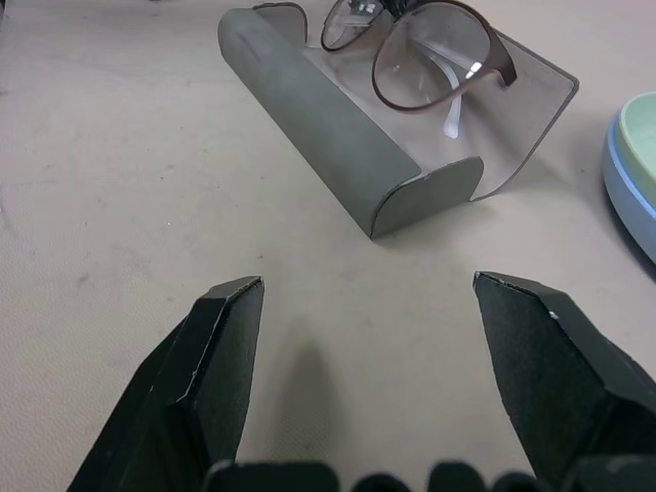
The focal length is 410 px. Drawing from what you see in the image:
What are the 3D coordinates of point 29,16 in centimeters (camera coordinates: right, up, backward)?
(-16.4, 12.7, -22.2)

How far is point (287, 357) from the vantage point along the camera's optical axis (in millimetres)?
119

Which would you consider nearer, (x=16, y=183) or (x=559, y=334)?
(x=559, y=334)

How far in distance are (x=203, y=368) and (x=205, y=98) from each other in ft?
0.551

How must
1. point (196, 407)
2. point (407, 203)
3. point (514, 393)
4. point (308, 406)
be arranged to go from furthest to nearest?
point (407, 203)
point (308, 406)
point (514, 393)
point (196, 407)

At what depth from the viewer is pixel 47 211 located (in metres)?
0.142

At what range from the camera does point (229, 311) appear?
7.5cm

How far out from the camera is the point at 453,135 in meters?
0.190

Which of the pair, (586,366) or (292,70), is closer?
(586,366)

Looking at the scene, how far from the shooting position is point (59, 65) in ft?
0.650

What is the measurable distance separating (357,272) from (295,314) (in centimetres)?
2.8

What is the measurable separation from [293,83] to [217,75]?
6.8 cm

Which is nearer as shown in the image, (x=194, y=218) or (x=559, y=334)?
(x=559, y=334)

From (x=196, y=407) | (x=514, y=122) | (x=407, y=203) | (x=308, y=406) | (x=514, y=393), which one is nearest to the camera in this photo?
(x=196, y=407)

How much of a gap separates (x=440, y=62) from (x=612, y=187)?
0.305 feet

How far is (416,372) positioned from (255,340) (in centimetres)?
5.4

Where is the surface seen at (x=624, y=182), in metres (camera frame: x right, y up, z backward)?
(0.116, 0.024, -0.153)

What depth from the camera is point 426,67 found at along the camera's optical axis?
19.7 centimetres

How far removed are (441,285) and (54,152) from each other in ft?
0.527

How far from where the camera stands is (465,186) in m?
0.154

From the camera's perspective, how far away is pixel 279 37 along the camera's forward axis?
0.614 ft

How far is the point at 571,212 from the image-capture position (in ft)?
0.592

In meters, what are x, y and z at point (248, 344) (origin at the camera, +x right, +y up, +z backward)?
(-0.016, -0.022, -0.089)
